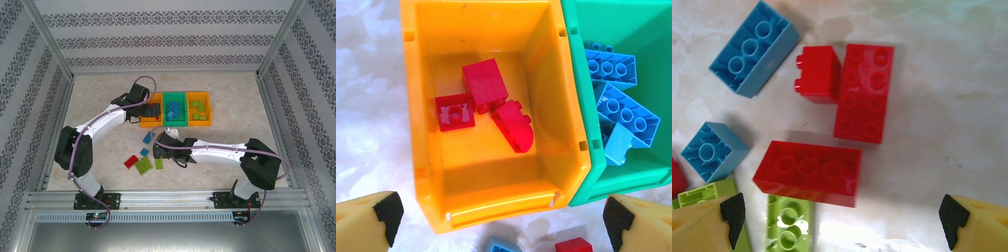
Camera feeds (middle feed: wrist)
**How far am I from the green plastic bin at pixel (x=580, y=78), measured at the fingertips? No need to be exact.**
Roughly 11 centimeters.

